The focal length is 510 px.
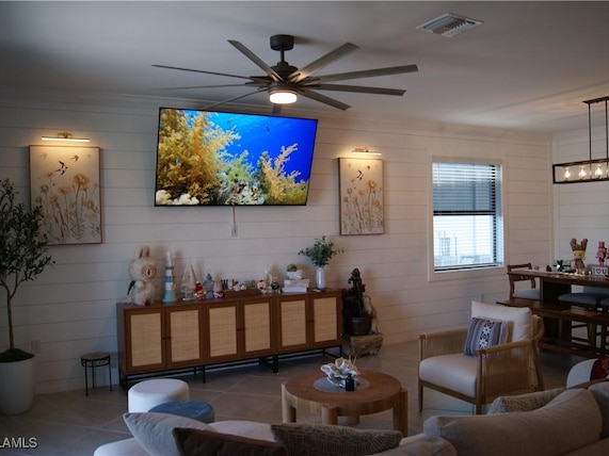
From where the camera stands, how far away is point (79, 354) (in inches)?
190

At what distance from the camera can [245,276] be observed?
5.54 metres

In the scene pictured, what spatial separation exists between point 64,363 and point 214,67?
9.92ft

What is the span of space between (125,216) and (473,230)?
4635 millimetres

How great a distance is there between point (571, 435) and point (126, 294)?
4.12 metres

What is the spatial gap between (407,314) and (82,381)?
381 cm

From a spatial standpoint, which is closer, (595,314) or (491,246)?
(595,314)

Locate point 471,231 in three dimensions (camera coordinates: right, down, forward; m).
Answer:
(2.33, 0.05, 7.17)

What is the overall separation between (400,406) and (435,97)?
10.9ft

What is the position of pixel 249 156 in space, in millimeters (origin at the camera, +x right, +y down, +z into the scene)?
(-569, -738, 5274)

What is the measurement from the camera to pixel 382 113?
611 centimetres

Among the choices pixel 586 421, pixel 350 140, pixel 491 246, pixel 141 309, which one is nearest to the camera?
pixel 586 421

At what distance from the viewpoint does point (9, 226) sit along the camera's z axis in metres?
4.21

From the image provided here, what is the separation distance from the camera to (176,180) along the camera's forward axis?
5009 millimetres

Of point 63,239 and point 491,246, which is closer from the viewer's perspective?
point 63,239

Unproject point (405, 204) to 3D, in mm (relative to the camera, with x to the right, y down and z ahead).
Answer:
(1289, -305, 6546)

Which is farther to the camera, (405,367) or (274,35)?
(405,367)

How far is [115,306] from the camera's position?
4.94 meters

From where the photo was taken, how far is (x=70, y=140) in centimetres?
471

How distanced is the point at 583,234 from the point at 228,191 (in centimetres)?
531

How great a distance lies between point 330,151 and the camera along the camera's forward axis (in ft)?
19.7

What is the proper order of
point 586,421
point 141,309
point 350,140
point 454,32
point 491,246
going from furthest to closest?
point 491,246
point 350,140
point 141,309
point 454,32
point 586,421

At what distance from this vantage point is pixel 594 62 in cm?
424
